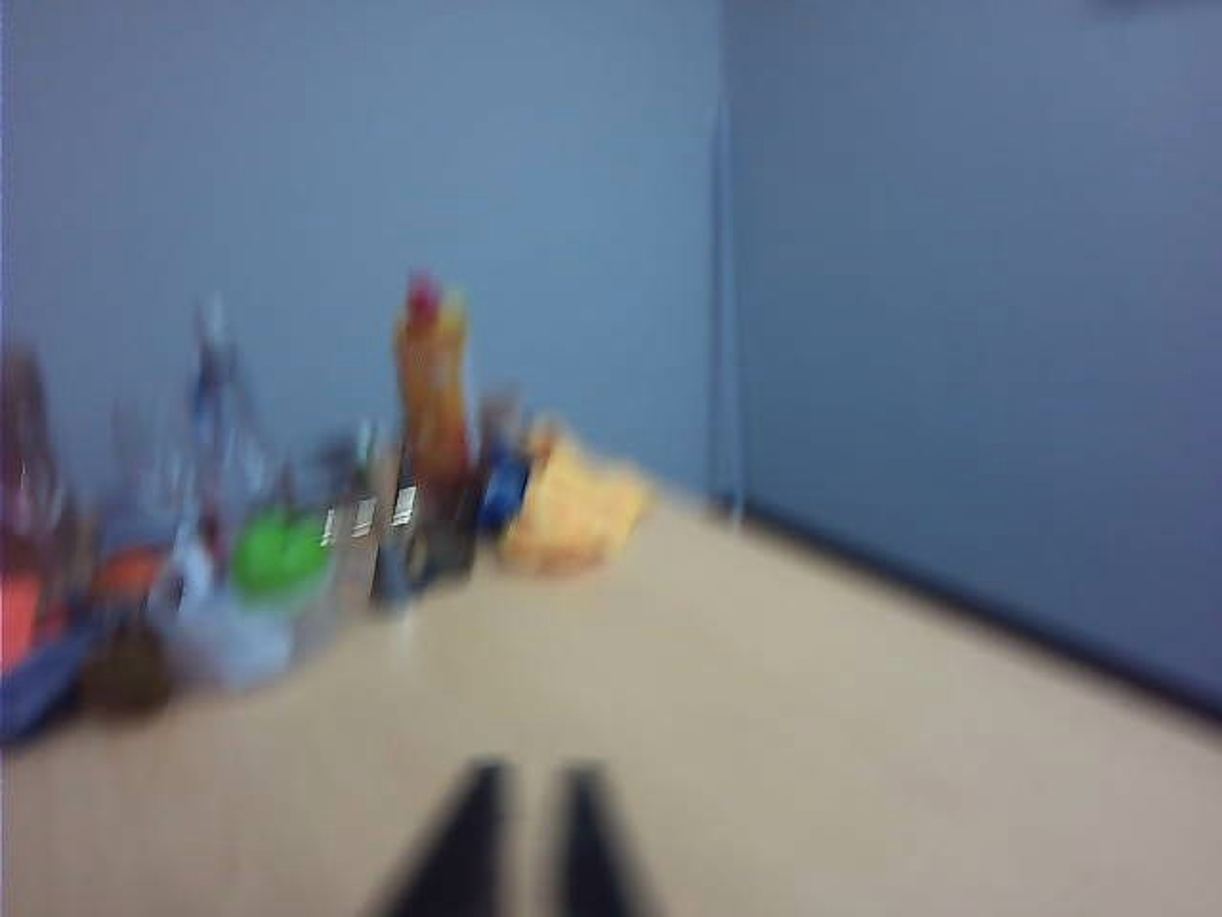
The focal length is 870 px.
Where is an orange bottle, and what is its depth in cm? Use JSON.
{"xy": [430, 339], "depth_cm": 90.1}
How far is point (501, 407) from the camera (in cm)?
102.4
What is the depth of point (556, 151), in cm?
211.4
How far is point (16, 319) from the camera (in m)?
1.54
